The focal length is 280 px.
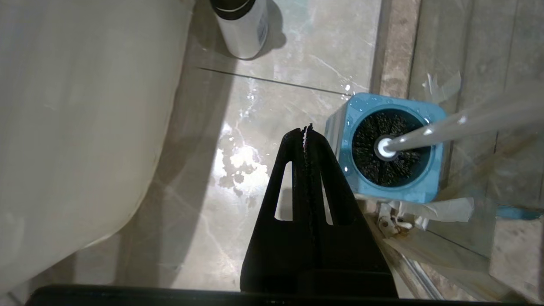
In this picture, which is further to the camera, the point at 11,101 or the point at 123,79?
the point at 123,79

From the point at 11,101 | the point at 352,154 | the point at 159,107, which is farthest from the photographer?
the point at 159,107

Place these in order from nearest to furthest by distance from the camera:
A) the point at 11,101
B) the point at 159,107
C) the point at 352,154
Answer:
the point at 11,101
the point at 352,154
the point at 159,107

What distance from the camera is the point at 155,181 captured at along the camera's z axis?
46.6cm

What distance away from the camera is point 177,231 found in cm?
46.5

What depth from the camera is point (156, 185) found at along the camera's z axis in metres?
0.47

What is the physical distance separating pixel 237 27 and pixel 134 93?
0.16 metres

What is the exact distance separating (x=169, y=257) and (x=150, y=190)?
116 mm

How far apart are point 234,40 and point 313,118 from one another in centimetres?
17.5

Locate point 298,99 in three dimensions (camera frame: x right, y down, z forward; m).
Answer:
(0.044, -0.091, 0.473)

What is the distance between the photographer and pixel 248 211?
46.3 centimetres

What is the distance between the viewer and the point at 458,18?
44.9 centimetres

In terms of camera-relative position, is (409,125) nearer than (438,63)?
Yes

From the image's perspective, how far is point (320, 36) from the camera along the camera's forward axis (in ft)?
1.57

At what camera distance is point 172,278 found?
0.47 meters

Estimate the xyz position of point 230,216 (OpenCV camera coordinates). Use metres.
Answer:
(-0.067, 0.104, 0.463)

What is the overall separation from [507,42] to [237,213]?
52.2 centimetres

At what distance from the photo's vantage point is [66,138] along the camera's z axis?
26.4cm

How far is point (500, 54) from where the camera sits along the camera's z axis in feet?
1.46

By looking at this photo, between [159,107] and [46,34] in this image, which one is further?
[159,107]

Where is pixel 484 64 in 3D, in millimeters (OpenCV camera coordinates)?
(343, -142, 444)

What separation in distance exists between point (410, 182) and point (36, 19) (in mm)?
353

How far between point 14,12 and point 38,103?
0.07 metres
